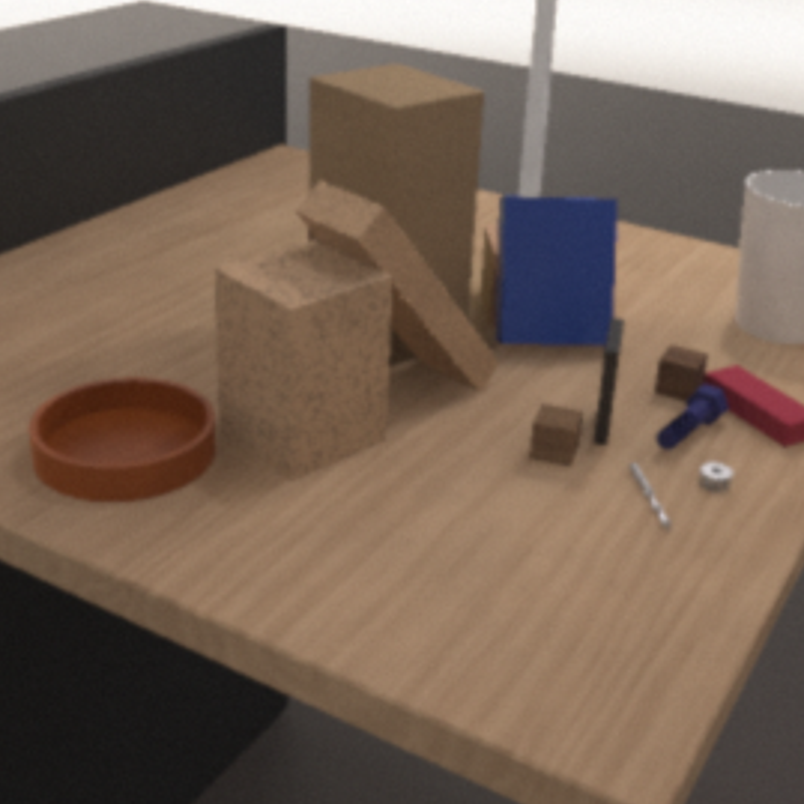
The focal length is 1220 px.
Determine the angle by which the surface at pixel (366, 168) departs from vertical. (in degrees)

0

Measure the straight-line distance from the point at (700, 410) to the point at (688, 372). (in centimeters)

5

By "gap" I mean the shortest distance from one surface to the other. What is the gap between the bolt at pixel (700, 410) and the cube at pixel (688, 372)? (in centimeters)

1

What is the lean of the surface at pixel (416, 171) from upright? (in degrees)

0

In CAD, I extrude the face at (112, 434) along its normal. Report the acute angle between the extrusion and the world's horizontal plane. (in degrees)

90

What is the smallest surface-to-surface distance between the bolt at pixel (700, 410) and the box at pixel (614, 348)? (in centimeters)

3

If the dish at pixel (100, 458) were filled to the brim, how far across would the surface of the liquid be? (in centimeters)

11

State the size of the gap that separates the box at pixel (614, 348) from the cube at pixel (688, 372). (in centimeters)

4

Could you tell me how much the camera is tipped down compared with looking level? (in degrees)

29

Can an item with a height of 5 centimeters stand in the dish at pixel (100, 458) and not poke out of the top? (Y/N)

N

